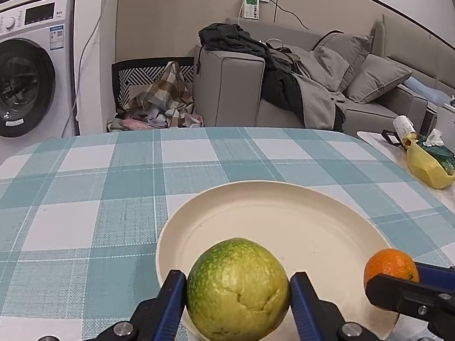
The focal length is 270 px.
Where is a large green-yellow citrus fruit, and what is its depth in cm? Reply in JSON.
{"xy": [237, 292], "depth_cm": 10.7}
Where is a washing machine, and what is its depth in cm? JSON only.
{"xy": [22, 82], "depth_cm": 109.1}
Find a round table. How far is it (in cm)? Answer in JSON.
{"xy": [70, 204], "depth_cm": 30.8}
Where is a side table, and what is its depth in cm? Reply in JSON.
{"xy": [453, 200], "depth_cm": 67.9}
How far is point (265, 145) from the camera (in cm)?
51.5
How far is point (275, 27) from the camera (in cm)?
201.6
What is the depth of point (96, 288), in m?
0.22
